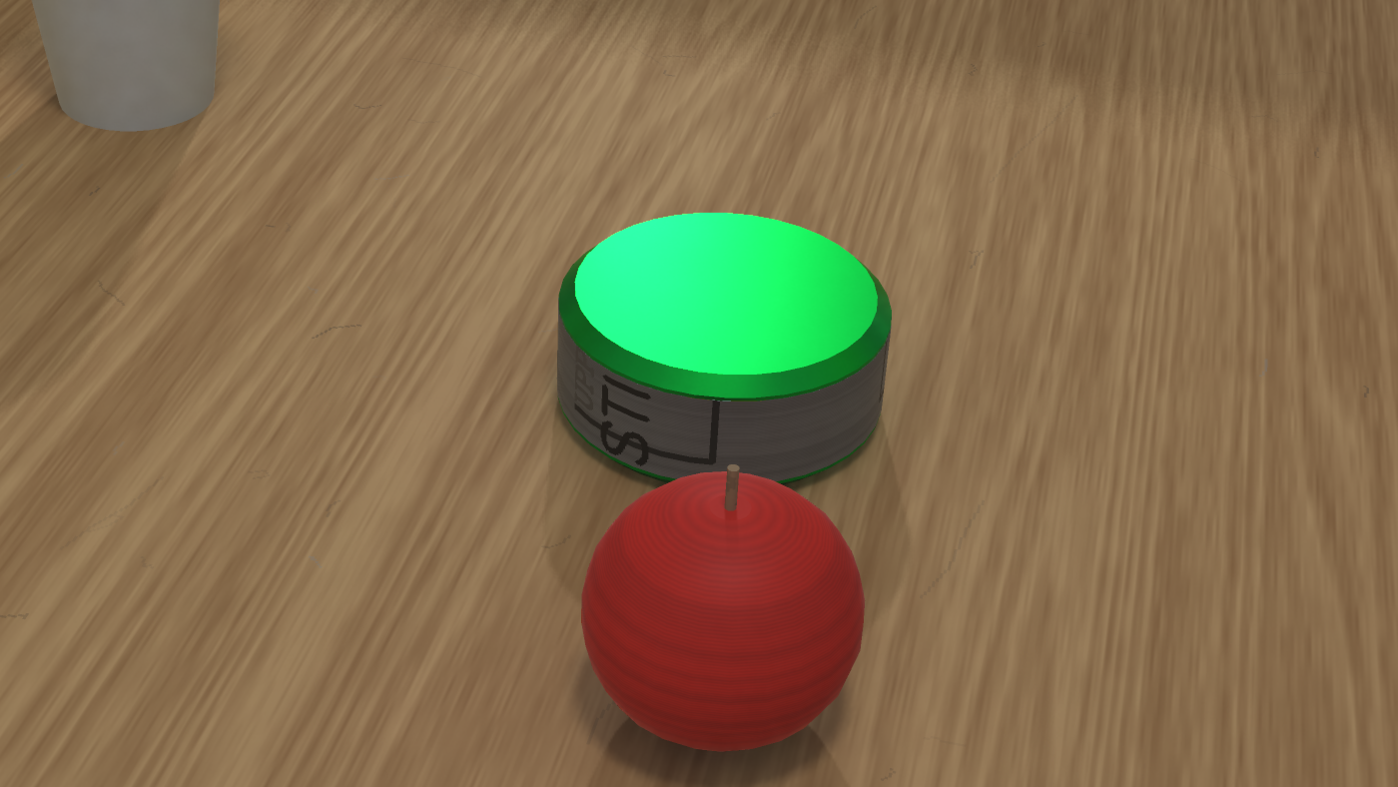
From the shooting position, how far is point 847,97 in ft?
2.443

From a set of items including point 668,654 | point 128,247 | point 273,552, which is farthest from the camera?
point 128,247

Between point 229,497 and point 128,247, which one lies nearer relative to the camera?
point 229,497

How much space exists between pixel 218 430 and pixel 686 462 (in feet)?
0.395

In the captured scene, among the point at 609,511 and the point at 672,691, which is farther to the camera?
the point at 609,511

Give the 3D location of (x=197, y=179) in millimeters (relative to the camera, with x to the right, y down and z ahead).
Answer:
(-150, -64, 680)

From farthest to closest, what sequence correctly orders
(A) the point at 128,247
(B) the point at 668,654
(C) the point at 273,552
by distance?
(A) the point at 128,247 → (C) the point at 273,552 → (B) the point at 668,654

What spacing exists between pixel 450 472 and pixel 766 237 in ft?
0.347

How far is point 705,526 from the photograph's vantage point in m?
0.465

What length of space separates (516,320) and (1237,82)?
11.23 inches

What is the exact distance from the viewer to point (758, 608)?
457 millimetres

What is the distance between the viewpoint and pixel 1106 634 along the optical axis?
52.8 centimetres

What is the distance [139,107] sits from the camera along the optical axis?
0.697 metres

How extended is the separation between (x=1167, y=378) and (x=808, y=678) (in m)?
0.197

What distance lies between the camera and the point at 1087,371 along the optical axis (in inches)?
24.37

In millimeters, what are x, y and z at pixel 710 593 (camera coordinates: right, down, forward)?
(2, 40, 457)

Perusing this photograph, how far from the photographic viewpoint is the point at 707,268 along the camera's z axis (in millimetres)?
586

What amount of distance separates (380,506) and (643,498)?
0.323ft

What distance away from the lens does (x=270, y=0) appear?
2.567 ft

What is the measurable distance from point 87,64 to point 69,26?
0.013 m

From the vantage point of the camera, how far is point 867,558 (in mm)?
547

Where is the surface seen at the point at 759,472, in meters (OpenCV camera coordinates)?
(0.015, 0.020, 0.559)
